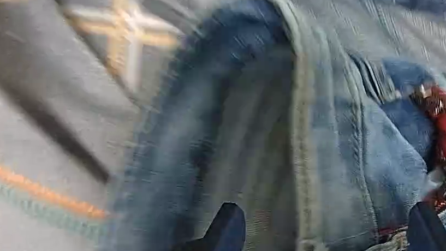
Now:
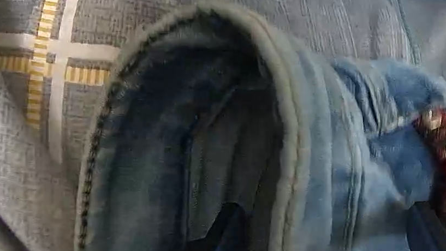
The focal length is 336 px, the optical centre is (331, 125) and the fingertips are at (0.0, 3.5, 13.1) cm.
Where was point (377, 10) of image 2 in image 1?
[367, 20]
